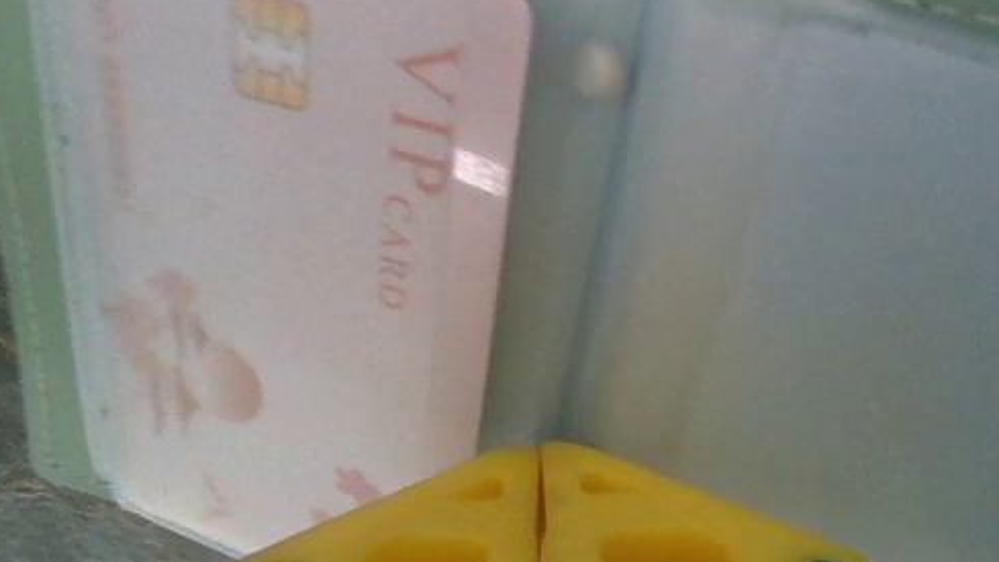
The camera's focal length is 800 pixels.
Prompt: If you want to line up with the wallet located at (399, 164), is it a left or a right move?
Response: left

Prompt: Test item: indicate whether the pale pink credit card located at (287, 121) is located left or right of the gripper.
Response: left

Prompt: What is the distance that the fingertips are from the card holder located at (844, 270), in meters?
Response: 0.043 meters

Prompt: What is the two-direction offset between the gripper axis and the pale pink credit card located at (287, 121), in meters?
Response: 0.030 meters to the left, 0.038 meters up

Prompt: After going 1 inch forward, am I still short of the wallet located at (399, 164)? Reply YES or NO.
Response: NO

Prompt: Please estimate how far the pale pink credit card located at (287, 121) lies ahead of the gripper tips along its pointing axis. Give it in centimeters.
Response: 1.8 centimeters

